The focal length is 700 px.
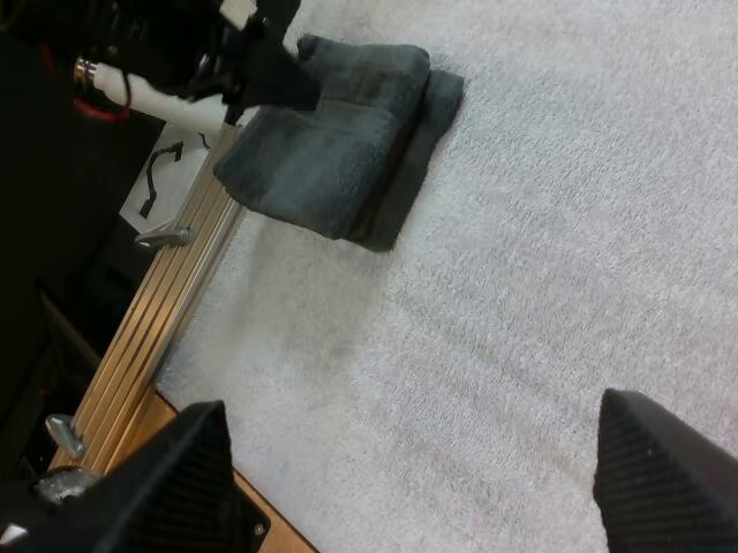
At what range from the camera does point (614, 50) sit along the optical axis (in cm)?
48.6

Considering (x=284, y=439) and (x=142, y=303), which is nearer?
(x=284, y=439)

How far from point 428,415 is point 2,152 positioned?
1.102 metres

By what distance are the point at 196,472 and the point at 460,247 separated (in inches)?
16.91

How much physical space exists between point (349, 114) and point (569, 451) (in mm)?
299

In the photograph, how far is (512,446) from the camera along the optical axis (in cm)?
44.5

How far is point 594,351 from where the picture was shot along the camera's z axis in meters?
0.432

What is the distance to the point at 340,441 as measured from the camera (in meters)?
0.526

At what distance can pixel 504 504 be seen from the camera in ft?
1.436

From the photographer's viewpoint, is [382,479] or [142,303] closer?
[382,479]

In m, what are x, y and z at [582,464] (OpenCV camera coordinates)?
(0.121, 0.105, 0.415)

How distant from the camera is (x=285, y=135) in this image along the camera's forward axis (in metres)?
0.582

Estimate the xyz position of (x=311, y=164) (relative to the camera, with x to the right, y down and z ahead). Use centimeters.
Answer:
(-5.2, -9.8, 55.7)

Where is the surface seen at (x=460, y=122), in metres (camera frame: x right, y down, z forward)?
(0.065, -0.128, 0.547)

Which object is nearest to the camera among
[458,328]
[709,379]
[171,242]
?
[709,379]

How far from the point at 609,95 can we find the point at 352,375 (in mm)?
272

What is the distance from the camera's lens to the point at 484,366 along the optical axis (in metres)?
0.474

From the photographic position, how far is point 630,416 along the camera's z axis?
10.2 cm

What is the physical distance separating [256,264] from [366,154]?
0.174m

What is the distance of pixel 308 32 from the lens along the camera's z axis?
2.283 ft

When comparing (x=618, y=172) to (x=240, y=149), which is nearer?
(x=618, y=172)

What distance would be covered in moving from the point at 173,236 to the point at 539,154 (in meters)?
0.375

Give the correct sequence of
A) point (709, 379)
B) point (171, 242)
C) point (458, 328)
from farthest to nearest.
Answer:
point (171, 242)
point (458, 328)
point (709, 379)
